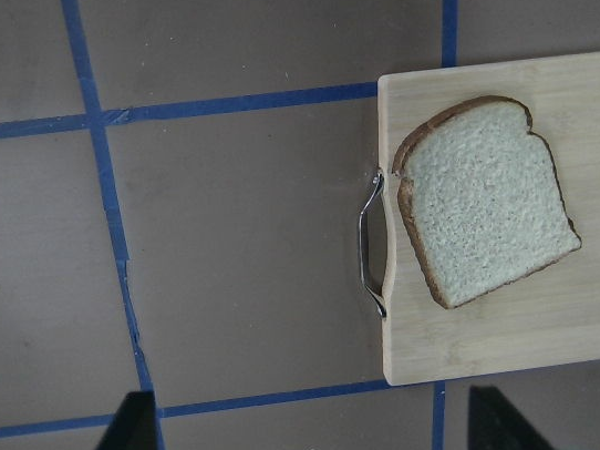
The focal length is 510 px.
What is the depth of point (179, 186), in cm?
35.5
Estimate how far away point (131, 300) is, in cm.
38.1
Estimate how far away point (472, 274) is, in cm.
36.6
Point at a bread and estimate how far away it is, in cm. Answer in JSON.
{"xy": [480, 200], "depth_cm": 34.8}
